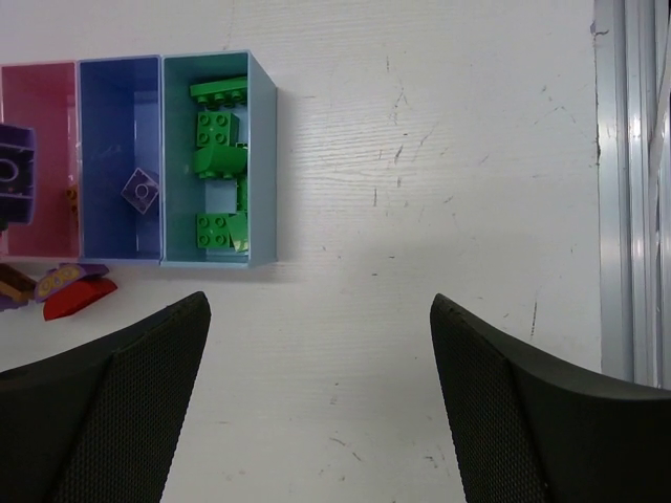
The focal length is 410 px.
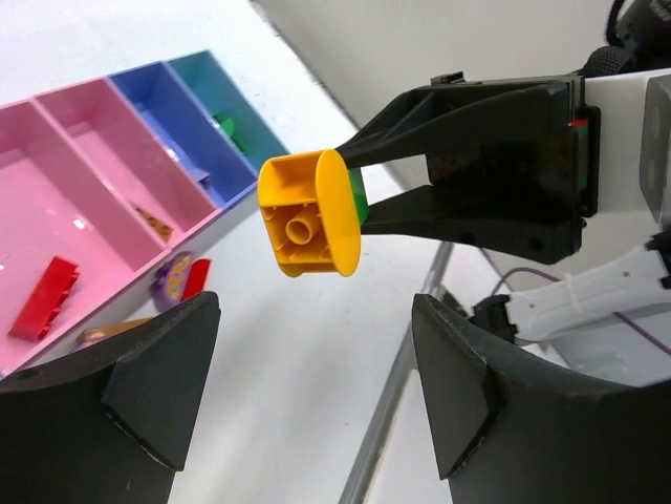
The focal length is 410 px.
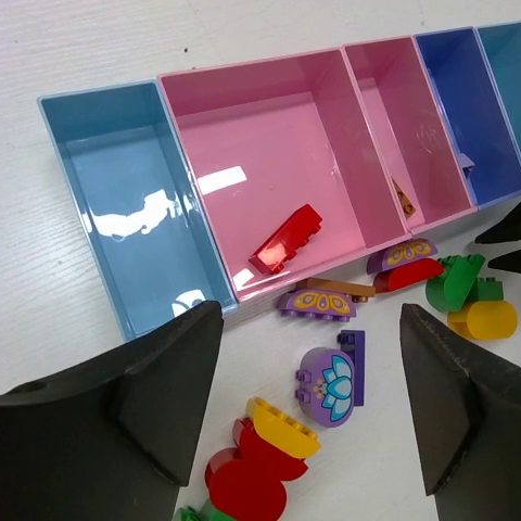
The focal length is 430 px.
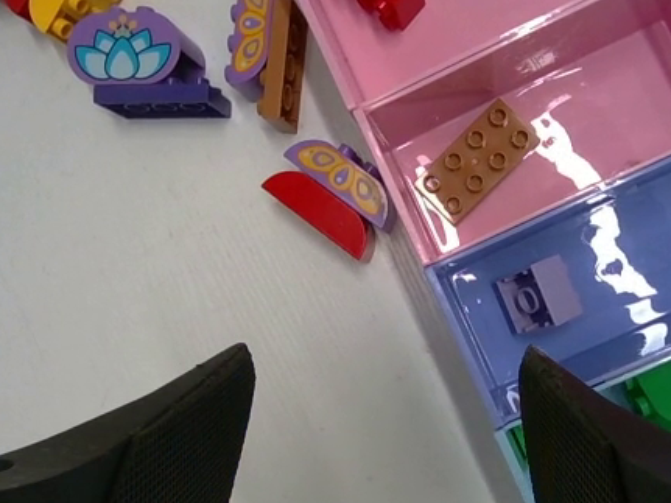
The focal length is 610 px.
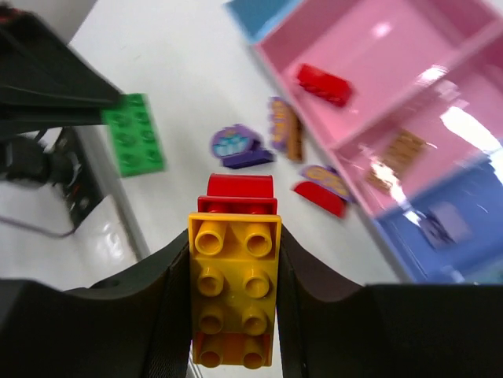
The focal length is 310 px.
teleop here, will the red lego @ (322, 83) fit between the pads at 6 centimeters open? Yes
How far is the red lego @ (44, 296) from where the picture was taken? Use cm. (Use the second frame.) 32.1
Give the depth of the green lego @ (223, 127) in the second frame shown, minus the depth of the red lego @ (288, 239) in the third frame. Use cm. 14.1
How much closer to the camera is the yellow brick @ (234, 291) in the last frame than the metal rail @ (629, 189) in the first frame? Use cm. 23.8
